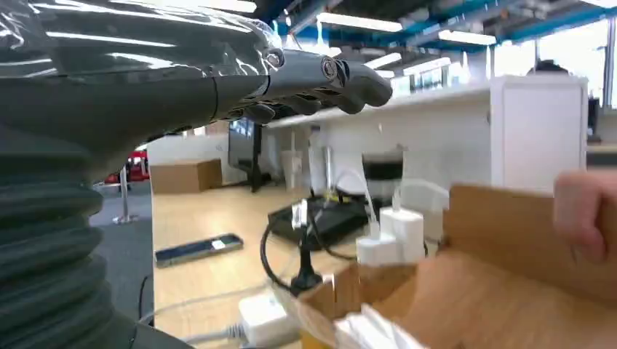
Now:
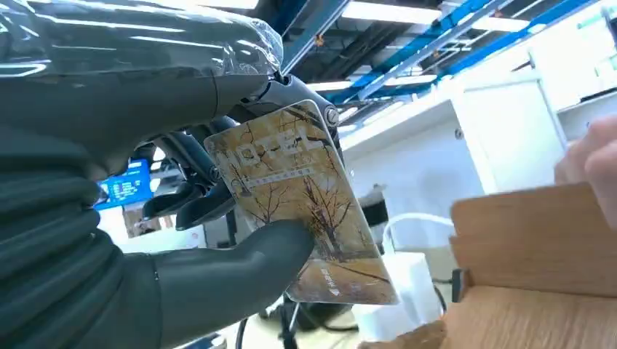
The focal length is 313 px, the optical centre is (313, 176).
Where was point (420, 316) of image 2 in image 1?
[406, 259]
